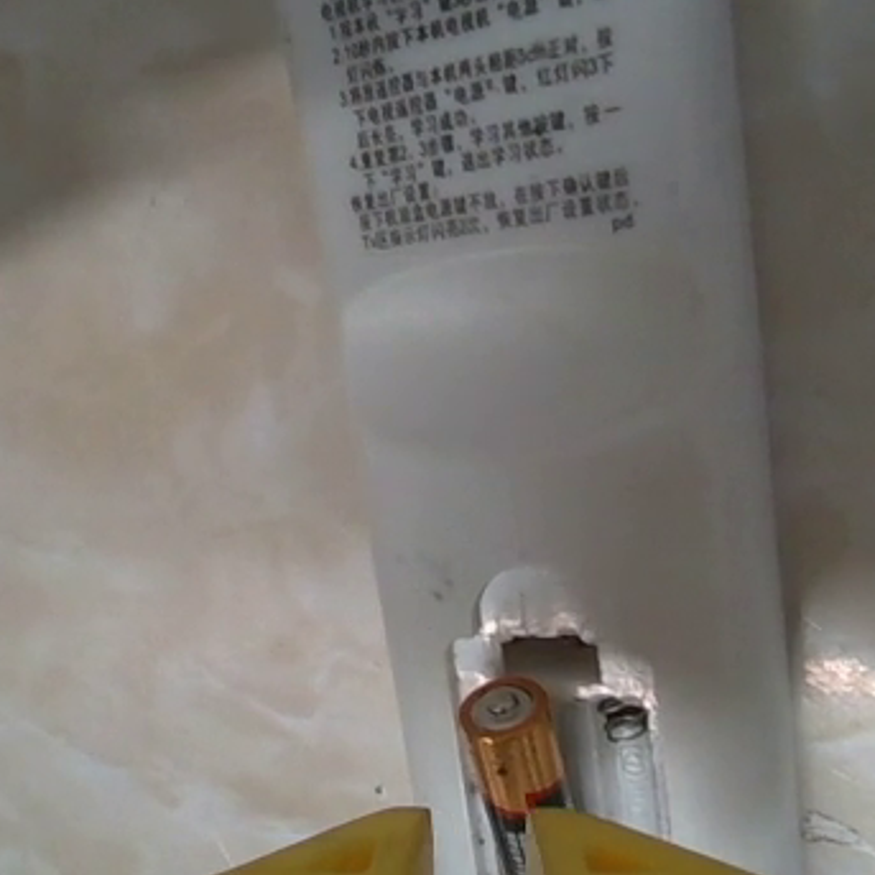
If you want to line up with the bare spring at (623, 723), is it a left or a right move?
Right
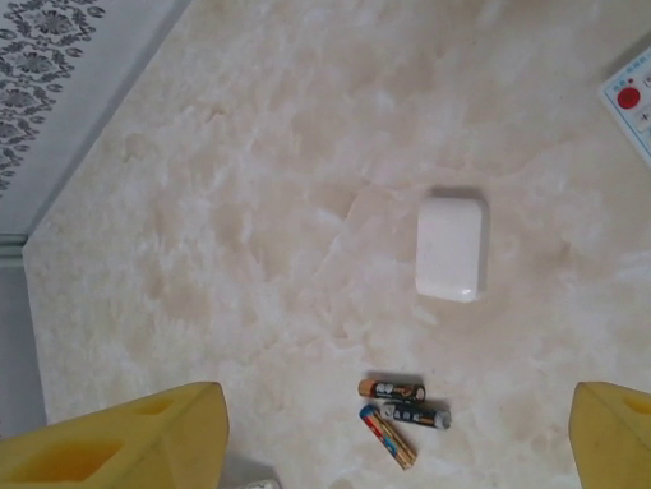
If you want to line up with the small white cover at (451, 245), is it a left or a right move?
Right
